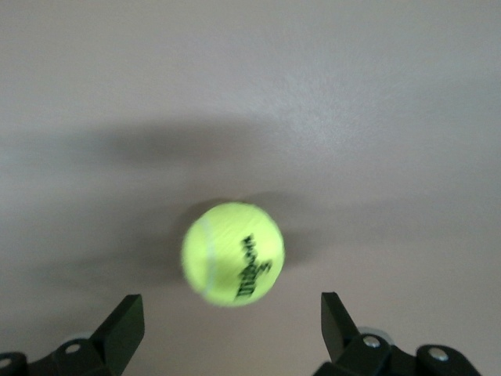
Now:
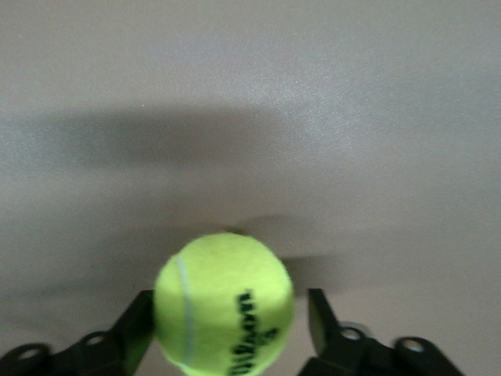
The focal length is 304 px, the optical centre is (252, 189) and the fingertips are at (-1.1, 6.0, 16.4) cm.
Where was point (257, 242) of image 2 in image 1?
[257, 207]
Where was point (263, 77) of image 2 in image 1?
[259, 90]
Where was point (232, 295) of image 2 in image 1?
[239, 239]
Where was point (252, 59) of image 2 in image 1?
[252, 79]
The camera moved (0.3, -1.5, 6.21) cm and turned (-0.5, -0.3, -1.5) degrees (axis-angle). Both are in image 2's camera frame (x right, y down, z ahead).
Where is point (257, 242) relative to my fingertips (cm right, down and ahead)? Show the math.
Match in image 1: (257, 207)
Lens distortion: small
Corrected for the turn = (257, 207) rotated by (0.5, 0.3, 1.5) degrees = (258, 204)
Disparity in y = 204 - 242 = -38 px
Pixels from centre = 204 - 189 = 15 px
Depth = (focal length * move down - pixels from centre * move ahead) / disparity = (304 * (-1.5) - 15 * 6.21) / (-38) = (-456 - 93.15) / (-38) = -549.15 / (-38) = 14.5 cm
Right of the camera = (x - centre x) * depth / focal length = (257 - 252) * 14.5 / 304 = 0.2 cm
Down from the camera = (y - centre y) * depth / focal length = (242 - 189) * 14.5 / 304 = 2.5 cm
From the fingertips = (right, down, depth) - fingertips = (0.2, 2.5, 14.5) - (-1.1, 6.0, 16.4) = (1.3, -3.5, -1.9) cm
Would the fingertips close on that exact spot? no
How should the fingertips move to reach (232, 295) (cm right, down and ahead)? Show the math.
Match in image 1: (239, 239)
Lens distortion: small
Corrected for the turn = (239, 239) rotated by (0.5, 0.3, 1.5) degrees = (239, 236)
Disparity in y = 236 - 295 = -59 px
Pixels from centre = 236 - 189 = 47 px
Depth = (focal length * move down - pixels from centre * move ahead) / disparity = (304 * (-1.5) - 47 * 6.21) / (-59) = (-456 - 291.87) / (-59) = -747.87 / (-59) = 12.7 cm
Right of the camera = (x - centre x) * depth / focal length = (232 - 252) * 12.7 / 304 = -0.8 cm
Down from the camera = (y - centre y) * depth / focal length = (295 - 189) * 12.7 / 304 = 4.4 cm
From the fingertips = (right, down, depth) - fingertips = (-0.8, 4.4, 12.7) - (-1.1, 6.0, 16.4) = (0.3, -1.6, -3.7) cm
Would the fingertips close on that exact spot? no
